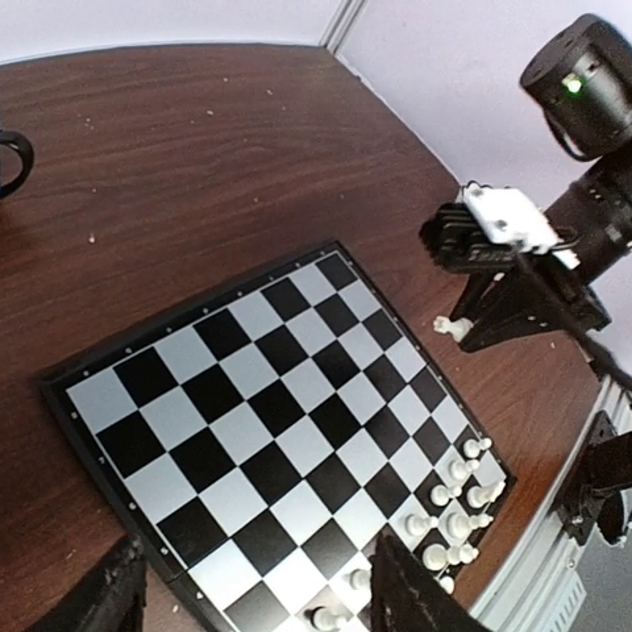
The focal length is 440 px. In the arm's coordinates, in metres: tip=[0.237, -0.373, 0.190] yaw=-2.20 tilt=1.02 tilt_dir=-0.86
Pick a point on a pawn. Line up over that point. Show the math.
Pawn: at (473, 447)
Spot straight below the gripper: (161, 564)
Error right in the image ~ 0.243 m
Error up in the image ~ 0.087 m
Image right, in the arm's axes = (cos(yaw), sin(yaw)) = (cos(-2.20), sin(-2.20)) = (-0.589, -0.808)
Image up, in the arm's axes = (-sin(yaw), cos(yaw)) = (0.808, -0.589)
Move = error right * image right + error up * image up = 0.243 * (-0.589, -0.808) + 0.087 * (0.808, -0.589) = (-0.073, -0.248) m
Target = tip + move = (0.237, -0.373) + (-0.073, -0.248) = (0.164, -0.621) m
Length of the move = sqrt((-0.073)**2 + (-0.248)**2) = 0.259 m
Lined up already (within 0.02 m)? 0.259 >= 0.02, so no
